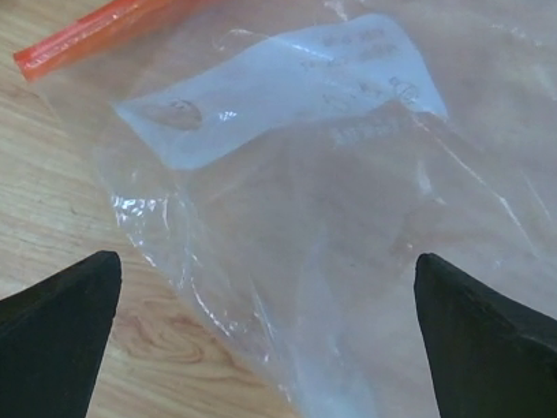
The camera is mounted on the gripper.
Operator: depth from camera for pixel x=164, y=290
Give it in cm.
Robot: 23.7 cm from the camera.
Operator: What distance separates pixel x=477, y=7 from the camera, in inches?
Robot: Depth: 9.2 in.
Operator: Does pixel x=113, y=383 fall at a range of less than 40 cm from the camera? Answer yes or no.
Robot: yes
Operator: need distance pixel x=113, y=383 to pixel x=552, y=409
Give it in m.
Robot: 0.205 m
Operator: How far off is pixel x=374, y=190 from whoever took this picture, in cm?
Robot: I'd say 23.8 cm.
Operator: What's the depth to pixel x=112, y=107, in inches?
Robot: Maybe 9.1 in.
